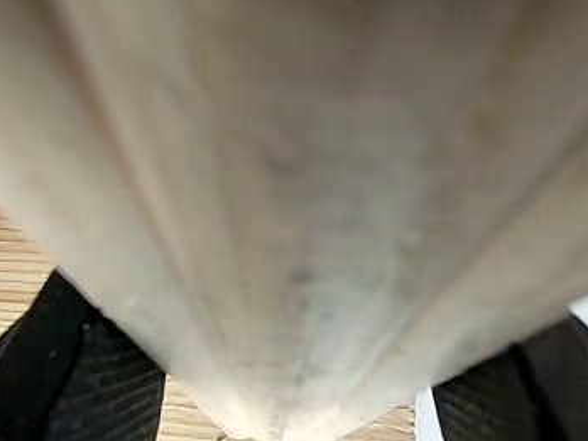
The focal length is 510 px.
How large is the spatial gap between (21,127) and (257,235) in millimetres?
24

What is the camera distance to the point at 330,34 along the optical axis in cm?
3.7

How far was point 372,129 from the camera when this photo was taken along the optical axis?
42 millimetres

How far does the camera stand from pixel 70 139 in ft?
0.152

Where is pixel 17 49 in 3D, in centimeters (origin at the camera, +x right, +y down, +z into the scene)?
(-2.2, -1.4, 4.0)

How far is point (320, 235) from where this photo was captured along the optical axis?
50mm

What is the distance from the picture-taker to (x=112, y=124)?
0.044 meters

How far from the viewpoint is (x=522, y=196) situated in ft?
0.153

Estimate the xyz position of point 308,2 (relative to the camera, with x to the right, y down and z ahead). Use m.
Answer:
(0.001, -0.015, 0.036)

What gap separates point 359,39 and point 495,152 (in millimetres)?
16

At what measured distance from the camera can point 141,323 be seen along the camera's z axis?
6.9 cm

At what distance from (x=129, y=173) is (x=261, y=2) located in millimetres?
21

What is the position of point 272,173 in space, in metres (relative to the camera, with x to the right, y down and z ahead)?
(-0.002, -0.004, 0.045)

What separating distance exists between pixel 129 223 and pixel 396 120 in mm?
30

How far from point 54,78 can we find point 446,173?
3.4cm

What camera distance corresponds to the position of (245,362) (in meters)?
0.069

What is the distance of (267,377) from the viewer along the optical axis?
7.2cm
